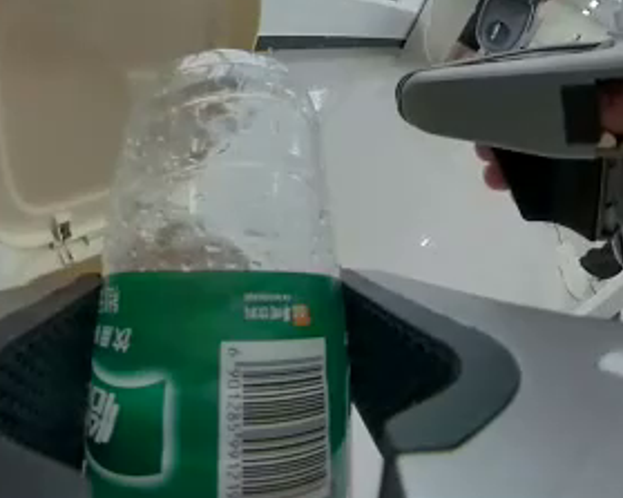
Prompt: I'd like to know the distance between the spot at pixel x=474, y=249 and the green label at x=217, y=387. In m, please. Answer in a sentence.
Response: The green label at x=217, y=387 lies at a distance from the spot at pixel x=474, y=249 of about 1.341 m.

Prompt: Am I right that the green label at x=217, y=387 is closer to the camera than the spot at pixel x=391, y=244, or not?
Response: Yes.

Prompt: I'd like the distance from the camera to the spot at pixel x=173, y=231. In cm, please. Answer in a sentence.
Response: From the viewpoint of this photo, the spot at pixel x=173, y=231 is 6.5 cm away.

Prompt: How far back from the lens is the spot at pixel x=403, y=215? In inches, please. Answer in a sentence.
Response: The spot at pixel x=403, y=215 is at a depth of 47.3 in.

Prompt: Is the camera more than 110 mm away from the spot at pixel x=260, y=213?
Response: No.

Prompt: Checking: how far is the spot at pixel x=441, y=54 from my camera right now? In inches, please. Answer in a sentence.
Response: The spot at pixel x=441, y=54 is at a depth of 106.1 in.

